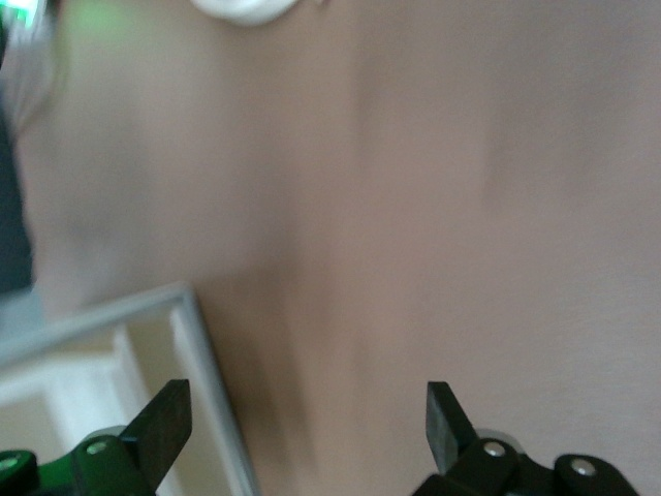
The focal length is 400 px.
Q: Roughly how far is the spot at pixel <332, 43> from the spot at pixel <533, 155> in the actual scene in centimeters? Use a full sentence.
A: Taking depth into account, the spot at pixel <332, 43> and the spot at pixel <533, 155> are 16.3cm apart.
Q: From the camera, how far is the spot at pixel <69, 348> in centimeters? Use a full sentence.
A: In this image, the depth of the spot at pixel <69, 348> is roughly 34.6cm.
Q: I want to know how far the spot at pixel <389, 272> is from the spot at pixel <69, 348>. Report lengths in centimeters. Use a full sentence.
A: The Euclidean distance from the spot at pixel <389, 272> to the spot at pixel <69, 348> measures 28.5cm.
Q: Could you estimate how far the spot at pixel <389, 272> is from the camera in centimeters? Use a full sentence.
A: From where the picture was taken, the spot at pixel <389, 272> is about 30.5cm away.
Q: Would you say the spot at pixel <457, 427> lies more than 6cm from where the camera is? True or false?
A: true
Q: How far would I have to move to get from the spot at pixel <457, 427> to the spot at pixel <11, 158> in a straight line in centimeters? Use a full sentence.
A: Taking depth into account, the spot at pixel <457, 427> and the spot at pixel <11, 158> are 79.0cm apart.
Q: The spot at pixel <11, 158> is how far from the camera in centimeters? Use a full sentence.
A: Measured from the camera, the spot at pixel <11, 158> is 64.1cm away.
